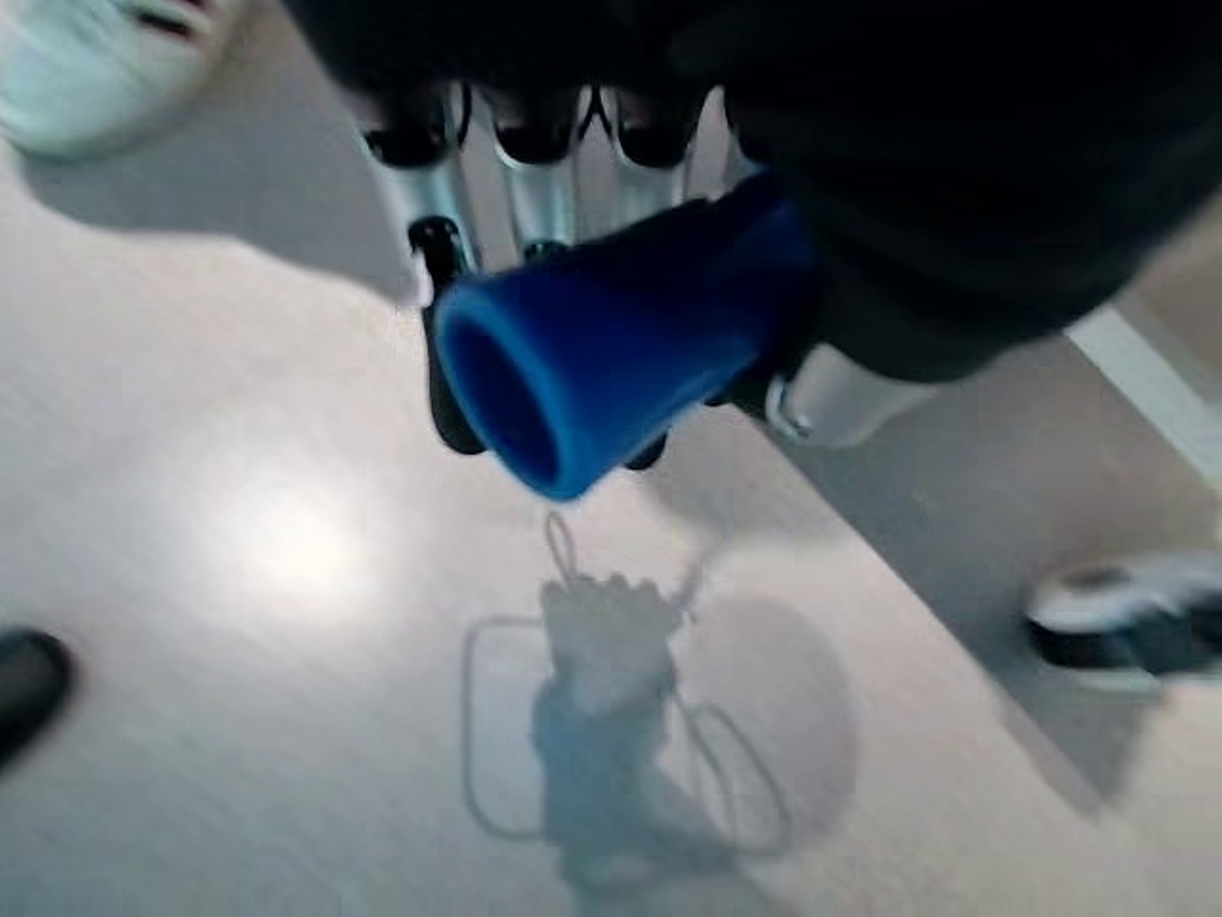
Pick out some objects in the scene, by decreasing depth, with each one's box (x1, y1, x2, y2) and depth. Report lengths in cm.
1. white sneaker: [0, 0, 248, 159]; 38.7 cm
2. black and white shoe: [1027, 552, 1222, 690]; 36.3 cm
3. black shoe: [0, 630, 74, 766]; 29.3 cm

